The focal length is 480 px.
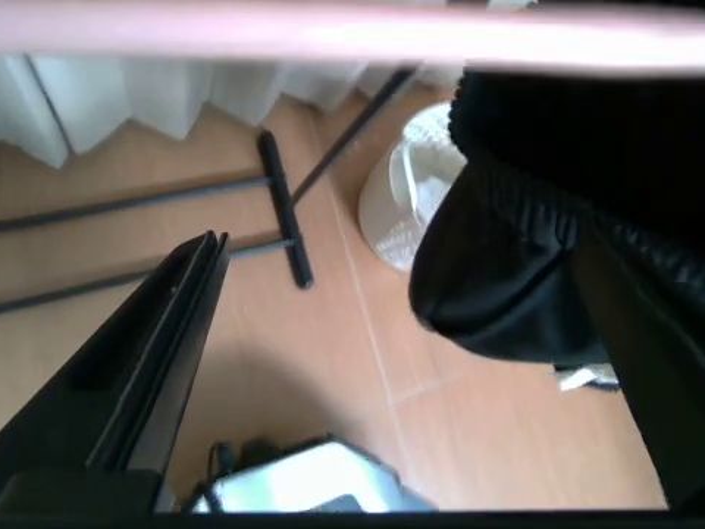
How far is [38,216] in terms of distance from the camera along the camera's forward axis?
1035 mm

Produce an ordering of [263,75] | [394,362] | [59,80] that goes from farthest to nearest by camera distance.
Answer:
[394,362], [263,75], [59,80]

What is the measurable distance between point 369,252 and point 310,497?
649 millimetres

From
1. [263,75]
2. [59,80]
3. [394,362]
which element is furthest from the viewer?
[394,362]

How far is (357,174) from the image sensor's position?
1347 millimetres

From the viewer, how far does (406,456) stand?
1224 mm

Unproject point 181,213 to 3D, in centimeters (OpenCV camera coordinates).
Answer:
(-40.6, -12.0, 115.0)

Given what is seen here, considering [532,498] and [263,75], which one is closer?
[263,75]

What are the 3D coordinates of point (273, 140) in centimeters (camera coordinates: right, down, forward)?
(-20.3, -32.2, 125.0)

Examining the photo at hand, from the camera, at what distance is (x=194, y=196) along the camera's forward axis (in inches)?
45.95

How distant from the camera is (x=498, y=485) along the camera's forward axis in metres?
1.294

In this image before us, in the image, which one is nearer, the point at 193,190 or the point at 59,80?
the point at 59,80

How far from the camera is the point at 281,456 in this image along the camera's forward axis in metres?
0.872

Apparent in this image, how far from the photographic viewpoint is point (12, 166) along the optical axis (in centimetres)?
104.4

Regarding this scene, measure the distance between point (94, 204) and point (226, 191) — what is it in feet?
0.965

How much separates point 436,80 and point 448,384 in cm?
88.0

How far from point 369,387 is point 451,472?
32.3cm

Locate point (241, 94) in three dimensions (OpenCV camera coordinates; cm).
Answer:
(-25.7, -39.5, 112.1)

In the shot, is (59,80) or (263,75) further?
(263,75)

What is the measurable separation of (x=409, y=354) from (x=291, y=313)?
0.339 metres

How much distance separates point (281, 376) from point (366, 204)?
0.471 m

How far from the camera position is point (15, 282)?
1.003 meters

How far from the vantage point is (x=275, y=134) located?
127.3 cm
